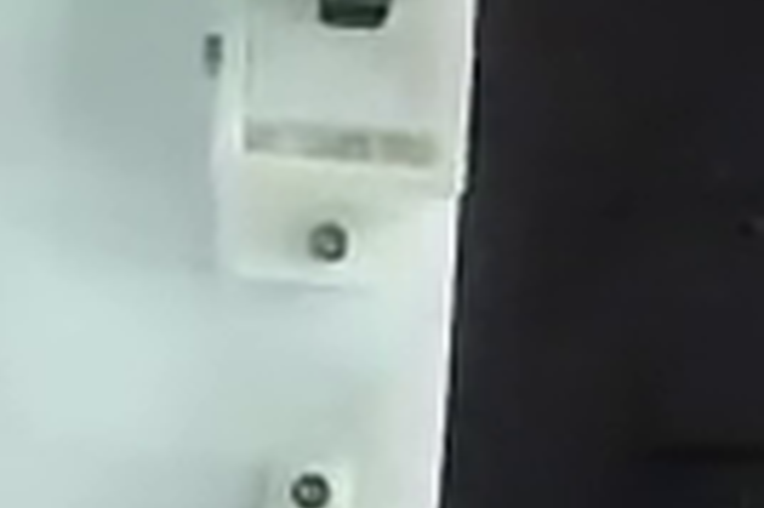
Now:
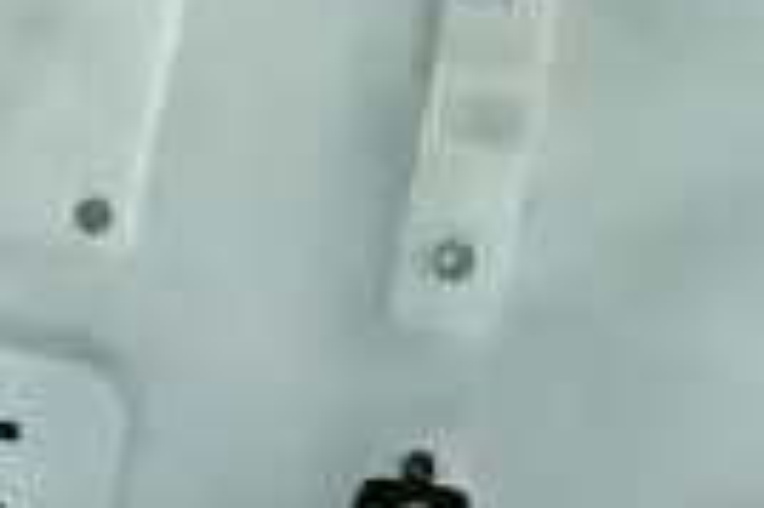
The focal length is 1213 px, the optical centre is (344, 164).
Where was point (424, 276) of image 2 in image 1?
out of view
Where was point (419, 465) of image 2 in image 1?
out of view
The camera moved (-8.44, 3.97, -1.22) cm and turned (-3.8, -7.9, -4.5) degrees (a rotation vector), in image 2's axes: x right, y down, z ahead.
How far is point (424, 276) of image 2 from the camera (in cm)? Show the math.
Same point in image 1: out of view, so can't triangulate
Depth by eye ≈ 16.7 cm
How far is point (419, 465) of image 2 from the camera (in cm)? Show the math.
Same point in image 1: out of view, so can't triangulate
Depth by eye ≈ 16.3 cm
